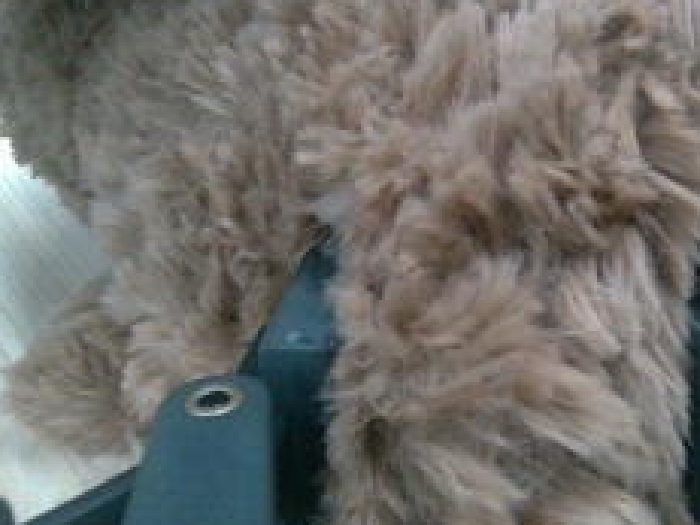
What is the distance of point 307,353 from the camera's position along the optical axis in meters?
0.073

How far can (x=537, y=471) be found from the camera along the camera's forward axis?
6.7cm

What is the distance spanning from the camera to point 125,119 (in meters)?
0.125

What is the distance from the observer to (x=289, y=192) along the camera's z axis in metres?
0.093

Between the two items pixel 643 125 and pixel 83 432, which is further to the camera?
pixel 83 432

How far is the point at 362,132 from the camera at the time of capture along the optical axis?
8.1 cm

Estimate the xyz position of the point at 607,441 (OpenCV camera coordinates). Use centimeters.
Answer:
(2.7, 1.8, 6.5)

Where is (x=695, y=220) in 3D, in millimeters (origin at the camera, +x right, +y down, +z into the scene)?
(38, -5, 68)

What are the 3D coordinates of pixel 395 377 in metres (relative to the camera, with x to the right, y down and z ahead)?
(0.005, 0.012, 0.071)

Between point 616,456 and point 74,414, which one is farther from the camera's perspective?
point 74,414

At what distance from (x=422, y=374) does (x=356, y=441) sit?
0.034 feet

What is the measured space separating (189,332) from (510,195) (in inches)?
2.18

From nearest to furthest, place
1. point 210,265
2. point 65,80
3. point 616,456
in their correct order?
point 616,456
point 210,265
point 65,80

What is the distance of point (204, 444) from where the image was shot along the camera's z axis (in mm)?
65

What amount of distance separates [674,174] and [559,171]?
0.045 feet

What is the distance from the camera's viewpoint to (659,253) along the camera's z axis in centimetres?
7.0

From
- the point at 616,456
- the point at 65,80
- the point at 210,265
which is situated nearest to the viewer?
the point at 616,456

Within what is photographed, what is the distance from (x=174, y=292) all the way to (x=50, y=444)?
8.6 centimetres

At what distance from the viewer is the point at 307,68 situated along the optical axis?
0.089 metres

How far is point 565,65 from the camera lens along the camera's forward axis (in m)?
0.072

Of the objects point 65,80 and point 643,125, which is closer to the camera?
point 643,125
